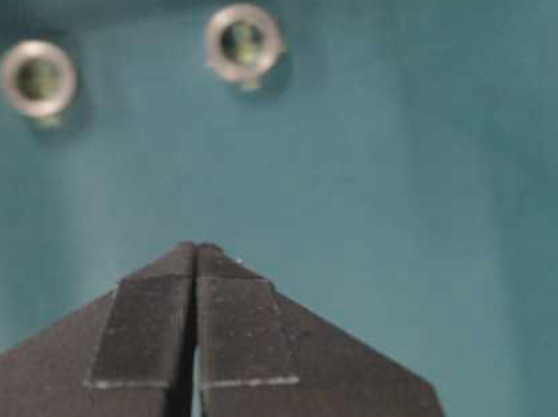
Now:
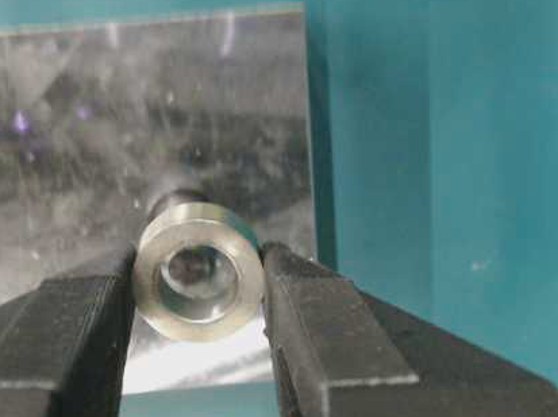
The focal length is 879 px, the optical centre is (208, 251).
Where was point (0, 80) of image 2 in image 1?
out of view
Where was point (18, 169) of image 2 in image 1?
out of view
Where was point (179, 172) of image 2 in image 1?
out of view
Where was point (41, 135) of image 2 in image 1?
out of view
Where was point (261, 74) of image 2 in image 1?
out of view
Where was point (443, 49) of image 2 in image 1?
out of view
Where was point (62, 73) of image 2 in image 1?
out of view
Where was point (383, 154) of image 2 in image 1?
out of view
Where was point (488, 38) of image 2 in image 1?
out of view
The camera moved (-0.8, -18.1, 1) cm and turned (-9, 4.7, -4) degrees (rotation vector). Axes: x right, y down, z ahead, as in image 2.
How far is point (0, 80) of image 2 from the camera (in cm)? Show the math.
Match in image 1: out of view, so can't triangulate
Estimated depth ≈ 21.9 cm
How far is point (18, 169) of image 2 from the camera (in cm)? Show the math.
Match in image 1: out of view, so can't triangulate
Estimated depth ≈ 22.4 cm
